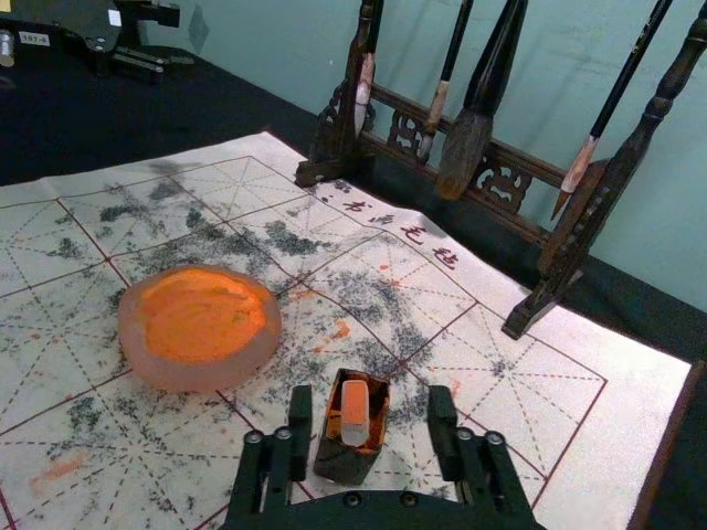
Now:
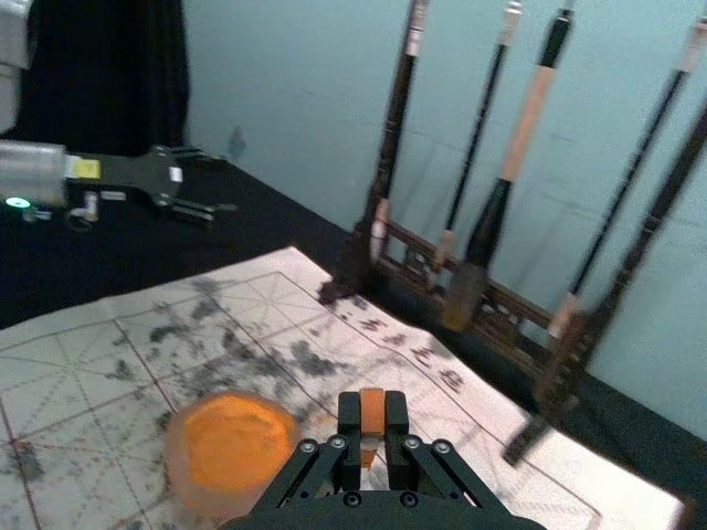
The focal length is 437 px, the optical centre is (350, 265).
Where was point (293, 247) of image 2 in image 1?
[265, 132]
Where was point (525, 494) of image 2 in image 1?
[528, 364]
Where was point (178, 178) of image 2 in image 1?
[117, 22]
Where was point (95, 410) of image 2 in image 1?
[34, 287]
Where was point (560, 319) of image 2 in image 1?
[576, 169]
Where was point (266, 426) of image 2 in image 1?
[238, 299]
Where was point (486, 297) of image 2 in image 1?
[487, 160]
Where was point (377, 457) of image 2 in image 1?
[365, 330]
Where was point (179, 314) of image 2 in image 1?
[135, 194]
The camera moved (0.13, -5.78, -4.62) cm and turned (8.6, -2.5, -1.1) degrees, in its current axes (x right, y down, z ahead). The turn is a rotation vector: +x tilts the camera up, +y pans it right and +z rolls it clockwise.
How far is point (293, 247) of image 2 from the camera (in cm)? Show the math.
In image 1: (265, 132)
Lens distortion: small
Corrected for the turn = (265, 132) rotated by (-8.6, 2.5, 1.1) degrees = (289, 200)
Parallax in y = 200 - 247 = -47 px
Pixels from centre = 200 - 265 = -65 px
Depth = (focal length * move down - pixels from centre * move ahead) / parallax = (437 * (-5.78) - (-65) * (-4.62)) / (-47) = (-2525.86 - 300.3) / (-47) = -2826.16 / (-47) = 60.1 cm
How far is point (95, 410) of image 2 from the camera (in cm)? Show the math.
In image 1: (34, 287)
Lens distortion: small
Corrected for the turn = (34, 287) rotated by (-8.6, 2.5, 1.1) degrees = (56, 346)
Parallax in y = 346 - 410 = -64 px
Pixels from centre = 346 - 265 = 81 px
Depth = (focal length * move down - pixels from centre * move ahead) / parallax = (437 * (-5.78) - 81 * (-4.62)) / (-64) = (-2525.86 - (-374.22)) / (-64) = -2151.64 / (-64) = 33.6 cm
